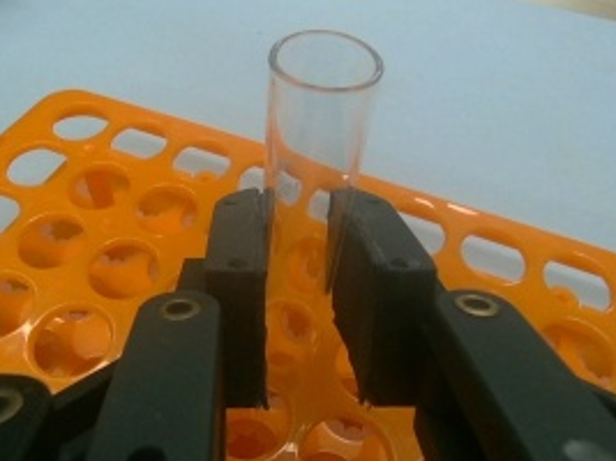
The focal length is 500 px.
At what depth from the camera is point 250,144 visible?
0.528 ft

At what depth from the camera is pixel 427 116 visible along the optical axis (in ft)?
0.854

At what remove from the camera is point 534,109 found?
27.3 cm

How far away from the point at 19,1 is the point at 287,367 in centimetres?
31.2

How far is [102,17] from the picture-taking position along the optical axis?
29.1 cm

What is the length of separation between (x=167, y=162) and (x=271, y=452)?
90mm

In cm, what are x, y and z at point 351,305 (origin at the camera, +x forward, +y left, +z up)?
(8.9, -0.7, -1.3)

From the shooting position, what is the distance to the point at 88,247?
0.421ft

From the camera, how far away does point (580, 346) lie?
0.131 metres

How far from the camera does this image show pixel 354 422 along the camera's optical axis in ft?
0.356

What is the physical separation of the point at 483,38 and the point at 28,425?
1.075 ft

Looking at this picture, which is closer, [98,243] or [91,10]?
[98,243]

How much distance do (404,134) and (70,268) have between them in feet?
0.573

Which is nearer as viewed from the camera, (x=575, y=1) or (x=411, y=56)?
(x=411, y=56)

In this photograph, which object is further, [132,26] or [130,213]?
[132,26]

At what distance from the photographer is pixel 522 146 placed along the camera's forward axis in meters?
0.252

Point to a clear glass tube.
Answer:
(324,109)

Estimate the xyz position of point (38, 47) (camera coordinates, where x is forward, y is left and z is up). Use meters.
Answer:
(0.266, 0.150, 0.102)
